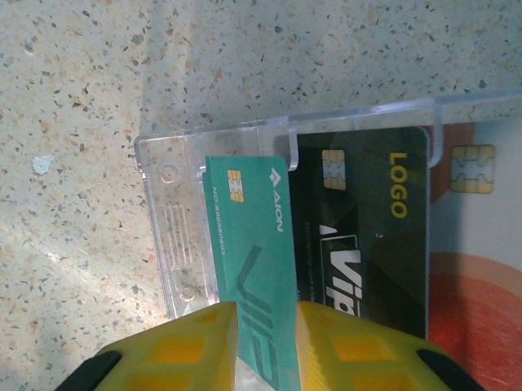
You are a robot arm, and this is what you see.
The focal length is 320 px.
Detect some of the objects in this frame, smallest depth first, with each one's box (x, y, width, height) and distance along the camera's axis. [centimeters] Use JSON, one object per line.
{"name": "black plastic card", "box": [290, 127, 139, 211], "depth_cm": 8.1}
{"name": "clear plastic card holder", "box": [135, 89, 387, 230], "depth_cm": 15.1}

